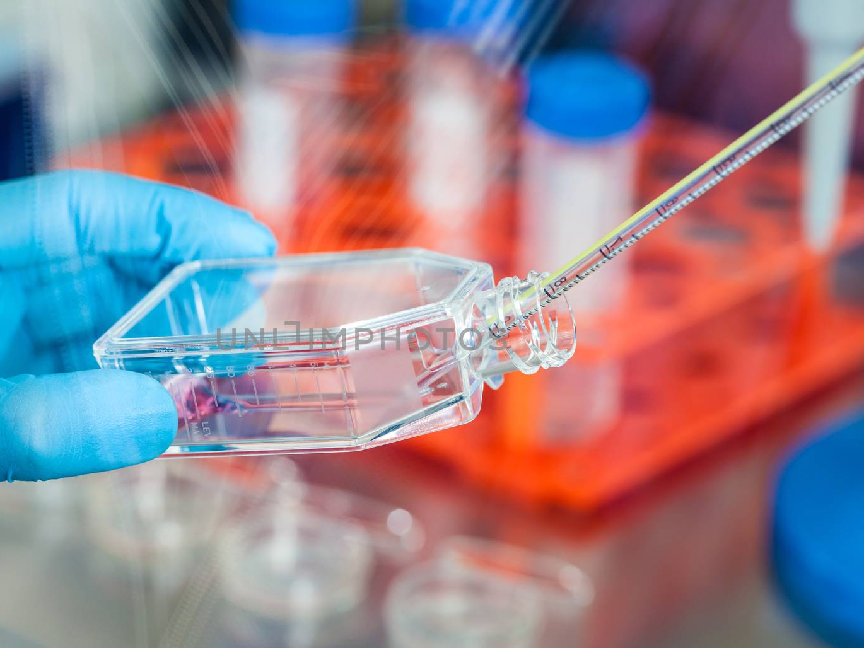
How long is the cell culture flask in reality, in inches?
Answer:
~3.8 inches.
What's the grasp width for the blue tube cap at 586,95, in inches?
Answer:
~1.3 inches.
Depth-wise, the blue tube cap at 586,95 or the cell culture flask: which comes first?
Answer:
The cell culture flask.
